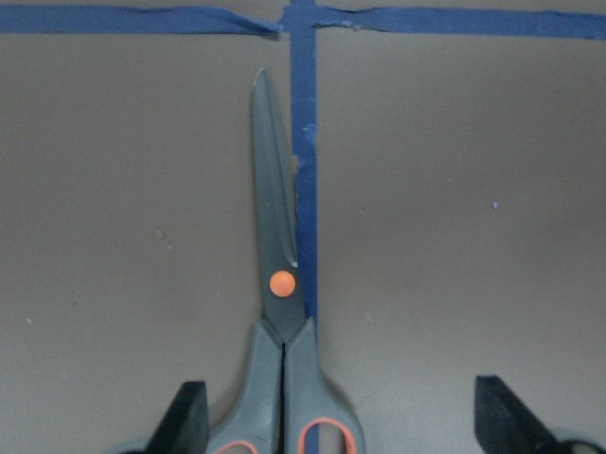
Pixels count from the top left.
Guess how far point (250,225) is from the lens.
6.8 inches
Depth to point (504,224), please.
7.3 inches
Along the viewing direction, how far away is point (404,37)?
6.8 inches
Estimate the camera's range to point (367,87).
6.8 inches
Point (504,224) and point (404,37): distance?
3.5 inches
Quick check: how far is point (65,420) from point (367,87)?
7.0 inches
For this image, determine the depth of point (65,420).
6.8 inches
what depth is point (242,269) at
6.9 inches
